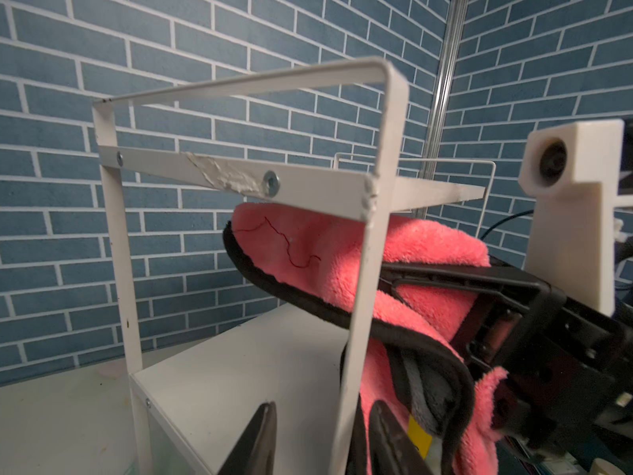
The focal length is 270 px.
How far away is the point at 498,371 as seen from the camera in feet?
0.33

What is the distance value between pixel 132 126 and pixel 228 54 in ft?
0.67

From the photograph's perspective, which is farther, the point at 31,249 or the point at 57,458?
the point at 31,249

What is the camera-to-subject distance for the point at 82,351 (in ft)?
1.58

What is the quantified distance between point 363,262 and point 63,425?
1.713 feet

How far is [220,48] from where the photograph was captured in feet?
1.61

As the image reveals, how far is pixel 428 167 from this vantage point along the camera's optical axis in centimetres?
84.7

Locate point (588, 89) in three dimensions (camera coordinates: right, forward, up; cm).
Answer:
(56.6, 55.8, 28.7)

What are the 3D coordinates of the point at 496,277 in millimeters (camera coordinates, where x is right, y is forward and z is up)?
(71, 102, -15)

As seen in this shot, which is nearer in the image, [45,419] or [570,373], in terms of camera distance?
[570,373]

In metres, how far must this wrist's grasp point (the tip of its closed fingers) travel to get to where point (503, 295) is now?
0.08

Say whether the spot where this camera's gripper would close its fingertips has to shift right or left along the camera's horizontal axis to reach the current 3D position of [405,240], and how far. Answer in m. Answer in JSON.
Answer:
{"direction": "right", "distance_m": 0.036}

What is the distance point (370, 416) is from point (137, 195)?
0.53 metres

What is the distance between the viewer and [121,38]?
1.374 ft

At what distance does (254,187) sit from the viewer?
0.09m

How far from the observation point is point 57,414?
0.38m

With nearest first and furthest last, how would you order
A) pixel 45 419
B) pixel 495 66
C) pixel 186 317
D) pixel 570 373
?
pixel 570 373, pixel 45 419, pixel 186 317, pixel 495 66

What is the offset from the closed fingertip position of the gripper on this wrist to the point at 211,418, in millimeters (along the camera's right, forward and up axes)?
(-80, 100, -70)

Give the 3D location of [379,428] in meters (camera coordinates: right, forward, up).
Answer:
(0.018, 0.073, -0.051)

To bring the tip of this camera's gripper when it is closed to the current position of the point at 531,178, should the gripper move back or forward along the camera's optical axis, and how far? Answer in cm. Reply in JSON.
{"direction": "forward", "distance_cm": 3.6}

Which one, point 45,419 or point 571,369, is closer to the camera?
point 571,369

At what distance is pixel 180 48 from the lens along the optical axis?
1.509ft

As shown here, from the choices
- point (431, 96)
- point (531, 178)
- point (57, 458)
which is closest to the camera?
point (531, 178)

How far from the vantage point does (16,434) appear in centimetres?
34.5

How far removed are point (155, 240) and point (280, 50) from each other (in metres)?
0.42

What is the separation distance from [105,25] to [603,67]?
0.89m

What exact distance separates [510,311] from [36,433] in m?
0.56
